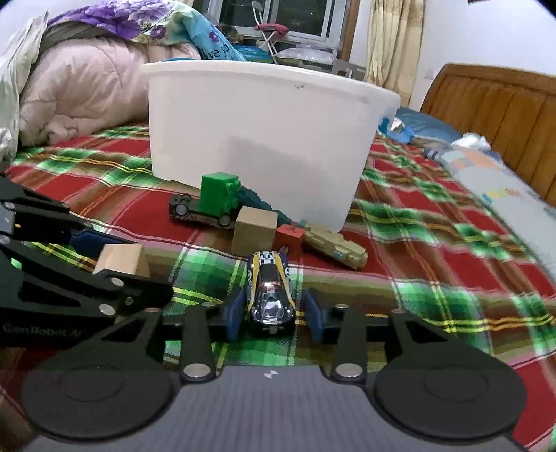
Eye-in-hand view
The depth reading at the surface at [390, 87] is 162.6 centimeters.
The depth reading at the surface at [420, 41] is 138.2 centimeters.
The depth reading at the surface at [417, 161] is 60.1 centimeters.
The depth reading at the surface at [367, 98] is 16.3 centimeters.
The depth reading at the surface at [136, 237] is 18.6 centimeters.
